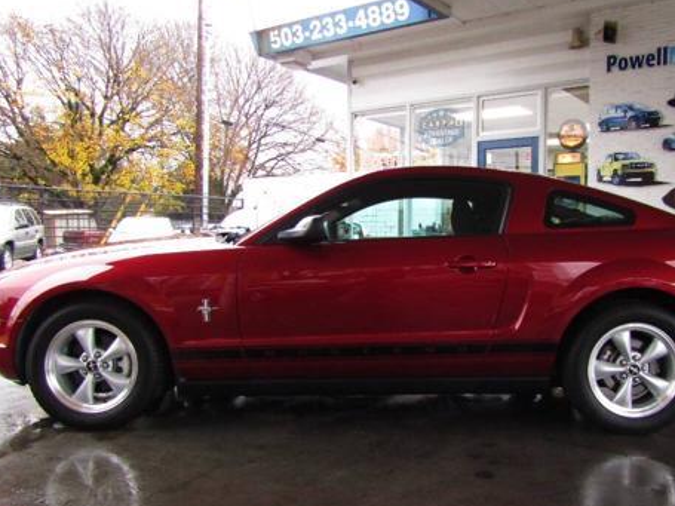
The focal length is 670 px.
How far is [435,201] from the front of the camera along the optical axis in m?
4.04

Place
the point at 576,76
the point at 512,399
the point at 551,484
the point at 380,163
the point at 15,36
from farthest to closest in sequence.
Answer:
the point at 15,36 → the point at 380,163 → the point at 576,76 → the point at 512,399 → the point at 551,484

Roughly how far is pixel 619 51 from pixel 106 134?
23894 mm

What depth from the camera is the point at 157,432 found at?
4101mm

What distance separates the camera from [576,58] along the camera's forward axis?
31.2 ft

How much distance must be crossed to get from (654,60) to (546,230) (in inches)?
228

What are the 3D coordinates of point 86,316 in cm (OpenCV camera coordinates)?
(-148, 38, 408)

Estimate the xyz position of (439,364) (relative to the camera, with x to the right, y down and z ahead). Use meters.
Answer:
(0.60, 0.65, 3.84)

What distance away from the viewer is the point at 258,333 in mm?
3919

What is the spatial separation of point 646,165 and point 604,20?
205 cm

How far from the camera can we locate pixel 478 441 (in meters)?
3.75

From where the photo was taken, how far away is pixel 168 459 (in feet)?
12.0

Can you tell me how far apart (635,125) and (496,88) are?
8.28 ft

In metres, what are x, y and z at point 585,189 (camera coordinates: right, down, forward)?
(1.52, -0.39, 3.99)

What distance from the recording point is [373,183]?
4.06 meters

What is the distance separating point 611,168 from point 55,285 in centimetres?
726

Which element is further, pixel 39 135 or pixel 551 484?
pixel 39 135

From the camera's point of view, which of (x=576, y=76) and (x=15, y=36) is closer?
(x=576, y=76)

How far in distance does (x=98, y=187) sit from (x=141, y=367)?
1057 inches

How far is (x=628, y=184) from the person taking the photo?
8.63 meters

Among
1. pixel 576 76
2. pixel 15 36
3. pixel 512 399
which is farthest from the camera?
pixel 15 36

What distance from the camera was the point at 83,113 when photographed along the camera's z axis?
2823cm

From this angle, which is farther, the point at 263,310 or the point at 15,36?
the point at 15,36
